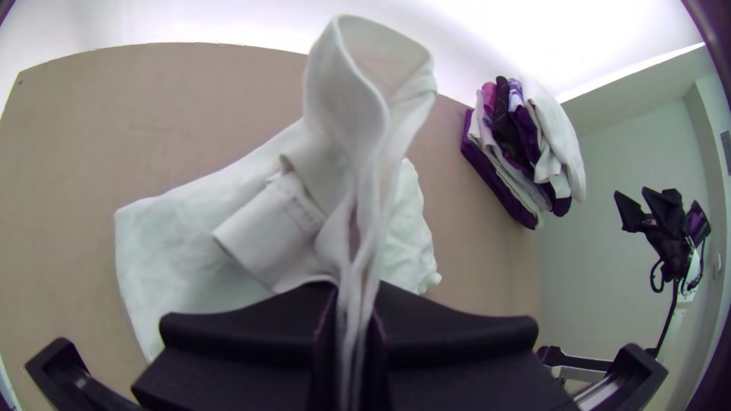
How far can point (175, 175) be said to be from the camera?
0.234 metres

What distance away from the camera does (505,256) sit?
0.538 meters

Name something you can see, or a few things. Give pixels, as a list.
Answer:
- t-shirt (190,244)

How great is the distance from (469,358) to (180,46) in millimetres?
412

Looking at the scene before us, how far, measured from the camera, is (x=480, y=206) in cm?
51.0

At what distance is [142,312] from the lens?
0.181m

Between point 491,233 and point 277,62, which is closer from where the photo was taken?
point 277,62

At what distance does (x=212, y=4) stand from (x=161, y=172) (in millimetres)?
267

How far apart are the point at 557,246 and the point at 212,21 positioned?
3.825ft

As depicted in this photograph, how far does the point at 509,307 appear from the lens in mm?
518

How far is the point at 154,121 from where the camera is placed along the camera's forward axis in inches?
8.92

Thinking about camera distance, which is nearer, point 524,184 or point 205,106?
point 205,106

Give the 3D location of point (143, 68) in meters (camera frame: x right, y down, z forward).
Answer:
(-0.259, -0.180, 0.221)

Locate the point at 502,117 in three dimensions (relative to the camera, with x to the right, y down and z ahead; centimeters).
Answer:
(29.7, -17.7, 41.6)

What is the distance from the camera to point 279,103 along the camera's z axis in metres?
0.315

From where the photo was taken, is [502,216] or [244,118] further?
[502,216]

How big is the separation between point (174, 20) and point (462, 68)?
1.973 ft

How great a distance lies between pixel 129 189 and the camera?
20.3cm
